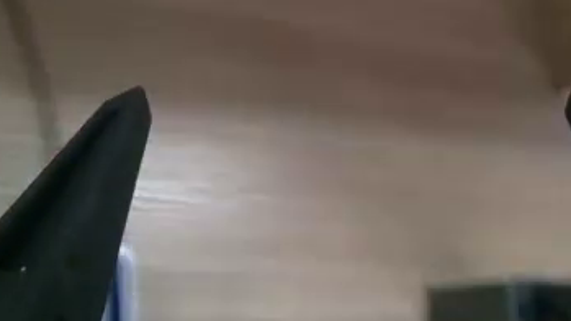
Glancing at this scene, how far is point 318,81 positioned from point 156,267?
206mm

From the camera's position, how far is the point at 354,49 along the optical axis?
49.1 centimetres

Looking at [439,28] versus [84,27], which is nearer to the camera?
[84,27]

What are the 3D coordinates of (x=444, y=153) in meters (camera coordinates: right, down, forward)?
(0.151, -0.008, 0.499)

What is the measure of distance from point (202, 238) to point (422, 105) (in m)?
0.245

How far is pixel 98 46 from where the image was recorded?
1.333 ft

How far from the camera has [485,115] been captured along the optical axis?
530mm

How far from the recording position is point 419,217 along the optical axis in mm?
471

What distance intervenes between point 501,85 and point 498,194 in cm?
12.0

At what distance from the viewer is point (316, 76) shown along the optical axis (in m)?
0.469

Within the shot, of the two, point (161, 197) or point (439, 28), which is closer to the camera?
point (161, 197)

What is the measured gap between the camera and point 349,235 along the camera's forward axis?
0.442m

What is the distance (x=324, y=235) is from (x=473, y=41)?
0.905ft

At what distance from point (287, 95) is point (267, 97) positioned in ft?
0.060

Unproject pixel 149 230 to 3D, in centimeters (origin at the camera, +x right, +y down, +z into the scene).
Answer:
(-9.5, 4.9, 38.8)

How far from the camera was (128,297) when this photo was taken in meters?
0.356

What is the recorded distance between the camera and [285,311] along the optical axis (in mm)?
408

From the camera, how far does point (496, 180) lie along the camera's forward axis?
20.21 inches

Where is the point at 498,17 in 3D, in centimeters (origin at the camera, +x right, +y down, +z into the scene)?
(23.8, -16.0, 57.2)

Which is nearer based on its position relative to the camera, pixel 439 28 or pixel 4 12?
pixel 4 12

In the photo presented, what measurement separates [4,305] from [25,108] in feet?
1.116
